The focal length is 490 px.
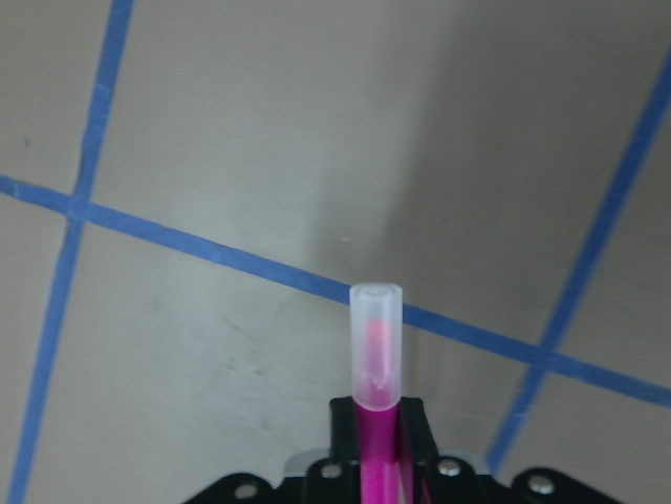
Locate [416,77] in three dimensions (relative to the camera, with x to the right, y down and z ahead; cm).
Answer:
(3.5, -7.9, 21.8)

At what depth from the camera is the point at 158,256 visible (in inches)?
9.50

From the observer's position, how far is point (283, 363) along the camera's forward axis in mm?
250

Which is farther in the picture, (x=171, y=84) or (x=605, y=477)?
(x=605, y=477)

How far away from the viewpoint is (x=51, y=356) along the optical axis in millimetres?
255

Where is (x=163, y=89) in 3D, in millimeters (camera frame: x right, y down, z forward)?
(-81, -76, 224)

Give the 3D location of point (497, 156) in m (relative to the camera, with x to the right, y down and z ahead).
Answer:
(0.073, -0.045, 0.224)

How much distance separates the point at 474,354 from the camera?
245 mm

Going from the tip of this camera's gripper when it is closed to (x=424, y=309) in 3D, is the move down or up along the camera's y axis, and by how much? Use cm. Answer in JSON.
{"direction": "up", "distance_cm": 3.0}

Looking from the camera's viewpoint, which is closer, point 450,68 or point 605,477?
point 450,68

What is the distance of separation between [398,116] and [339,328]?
10.6 cm

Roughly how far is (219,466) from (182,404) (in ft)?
0.133

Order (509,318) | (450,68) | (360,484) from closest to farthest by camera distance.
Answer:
(360,484), (450,68), (509,318)

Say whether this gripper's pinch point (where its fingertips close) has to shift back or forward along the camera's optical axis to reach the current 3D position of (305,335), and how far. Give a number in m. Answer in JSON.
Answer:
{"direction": "forward", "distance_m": 0.086}

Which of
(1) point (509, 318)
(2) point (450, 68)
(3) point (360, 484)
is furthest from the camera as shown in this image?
(1) point (509, 318)

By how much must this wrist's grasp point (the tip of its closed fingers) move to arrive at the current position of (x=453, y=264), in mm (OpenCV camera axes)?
(43, -53, 76)

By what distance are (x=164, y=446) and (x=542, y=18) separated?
0.281 meters

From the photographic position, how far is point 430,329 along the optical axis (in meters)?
0.243

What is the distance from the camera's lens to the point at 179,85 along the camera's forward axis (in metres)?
0.224

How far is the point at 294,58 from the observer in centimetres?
21.9

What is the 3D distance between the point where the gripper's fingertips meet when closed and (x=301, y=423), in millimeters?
108

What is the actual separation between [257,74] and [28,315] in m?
0.170

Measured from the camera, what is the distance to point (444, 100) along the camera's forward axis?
22.0 cm

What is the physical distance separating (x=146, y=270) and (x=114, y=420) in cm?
8.7

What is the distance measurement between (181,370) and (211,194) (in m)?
0.094

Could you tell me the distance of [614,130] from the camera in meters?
0.219

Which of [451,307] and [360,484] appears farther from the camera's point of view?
[451,307]
